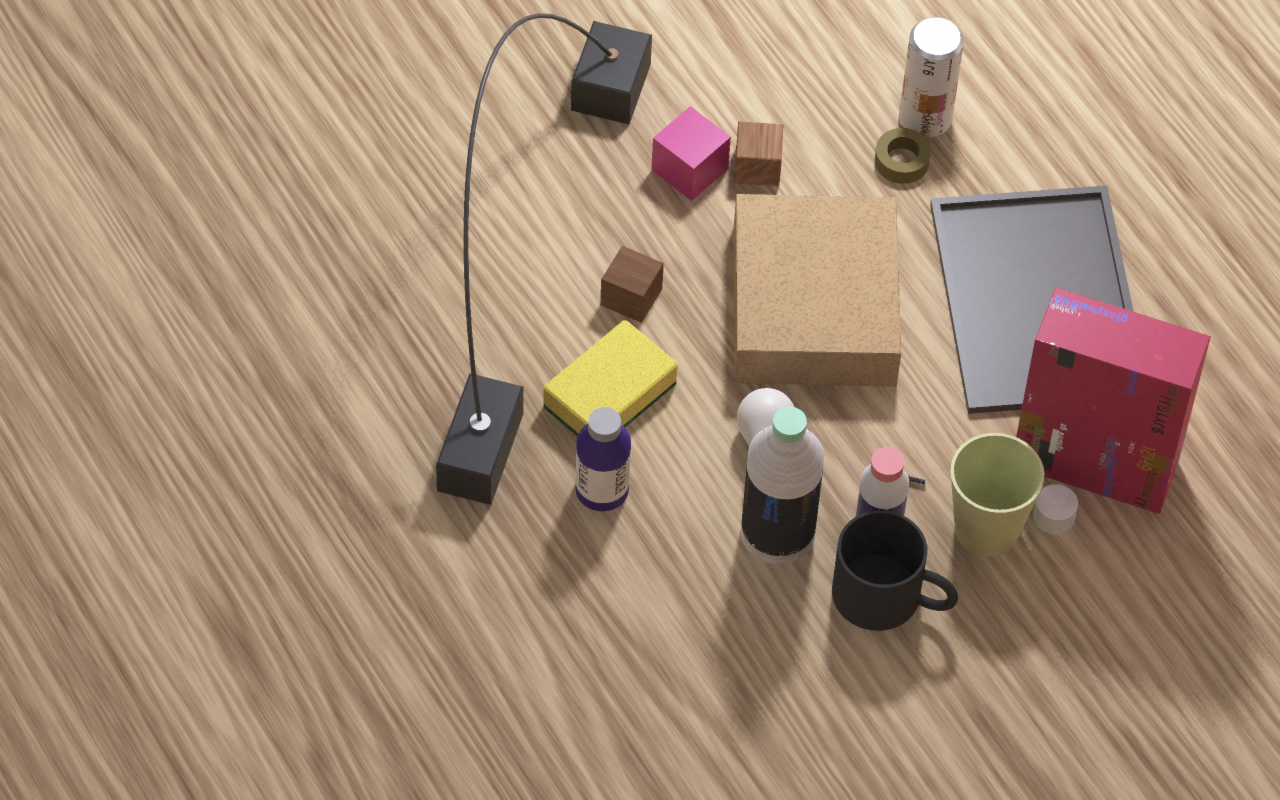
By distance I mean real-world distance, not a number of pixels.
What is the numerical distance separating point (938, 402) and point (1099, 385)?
23.6 centimetres

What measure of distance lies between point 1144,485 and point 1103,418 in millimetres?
100

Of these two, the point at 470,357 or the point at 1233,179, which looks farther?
the point at 1233,179

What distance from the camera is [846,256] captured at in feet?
13.05

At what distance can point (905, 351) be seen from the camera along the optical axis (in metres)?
3.99

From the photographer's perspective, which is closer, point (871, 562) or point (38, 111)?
point (871, 562)

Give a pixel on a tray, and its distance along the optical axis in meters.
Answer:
(1019, 277), 4.035 meters

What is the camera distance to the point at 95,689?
3.76 meters

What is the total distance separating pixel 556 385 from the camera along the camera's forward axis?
154.04 inches

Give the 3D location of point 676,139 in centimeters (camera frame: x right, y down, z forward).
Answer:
(3.6, -25.4, 405.1)

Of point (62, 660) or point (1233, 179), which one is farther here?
point (1233, 179)

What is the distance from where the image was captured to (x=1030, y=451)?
3.81m

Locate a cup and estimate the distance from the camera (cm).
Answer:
(993, 491), 388.1 cm

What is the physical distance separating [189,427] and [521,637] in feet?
1.27

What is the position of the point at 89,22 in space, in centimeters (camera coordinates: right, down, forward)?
(-55.3, -37.9, 417.7)

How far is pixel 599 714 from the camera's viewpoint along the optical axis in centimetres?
376.4

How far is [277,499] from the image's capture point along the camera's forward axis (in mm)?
3878

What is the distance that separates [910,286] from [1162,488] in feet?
1.12

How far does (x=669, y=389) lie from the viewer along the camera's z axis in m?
3.95
